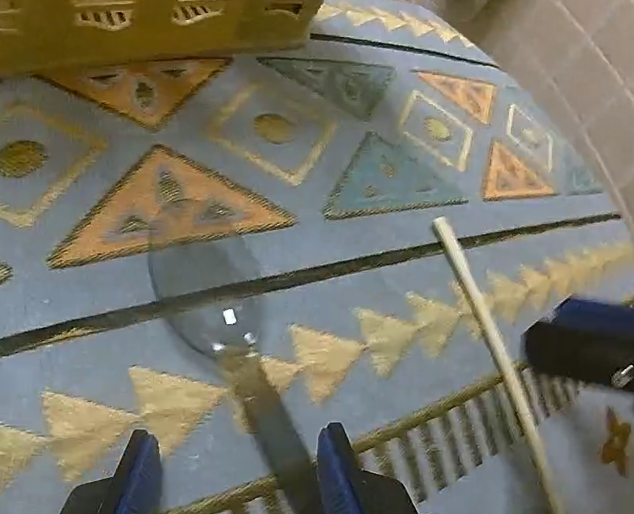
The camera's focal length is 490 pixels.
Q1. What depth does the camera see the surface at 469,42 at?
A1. 342 mm

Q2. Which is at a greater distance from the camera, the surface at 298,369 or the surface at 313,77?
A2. the surface at 313,77

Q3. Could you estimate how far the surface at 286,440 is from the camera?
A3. 142 mm

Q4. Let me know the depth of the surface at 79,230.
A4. 143 mm

